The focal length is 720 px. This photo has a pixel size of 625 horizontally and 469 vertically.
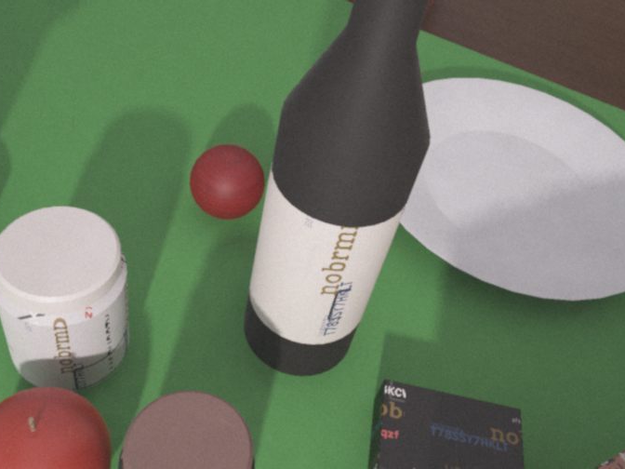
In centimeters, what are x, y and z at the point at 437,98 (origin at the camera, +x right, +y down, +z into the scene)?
(11.6, -12.7, 67.0)

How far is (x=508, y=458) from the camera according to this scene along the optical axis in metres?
0.428

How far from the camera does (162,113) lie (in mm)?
616

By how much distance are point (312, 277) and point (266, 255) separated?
33 mm

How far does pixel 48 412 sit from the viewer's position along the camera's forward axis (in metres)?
0.357

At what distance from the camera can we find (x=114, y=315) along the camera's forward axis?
1.323 ft

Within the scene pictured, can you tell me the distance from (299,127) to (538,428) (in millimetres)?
275

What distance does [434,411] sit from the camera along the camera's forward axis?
43.9cm

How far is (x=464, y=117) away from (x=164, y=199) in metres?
0.294

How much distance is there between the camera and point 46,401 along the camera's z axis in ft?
1.188

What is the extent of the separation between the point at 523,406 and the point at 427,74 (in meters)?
0.362

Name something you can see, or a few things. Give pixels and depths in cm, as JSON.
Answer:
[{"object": "jar", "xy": [62, 297], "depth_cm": 36.6}, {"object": "plate", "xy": [534, 194], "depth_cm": 62.5}, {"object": "ball", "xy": [227, 181], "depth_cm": 50.9}]

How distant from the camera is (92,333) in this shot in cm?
39.5

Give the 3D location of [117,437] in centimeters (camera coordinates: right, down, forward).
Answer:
(-11.6, 12.1, 42.3)

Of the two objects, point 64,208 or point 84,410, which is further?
point 64,208

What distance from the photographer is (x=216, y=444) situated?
33.1cm
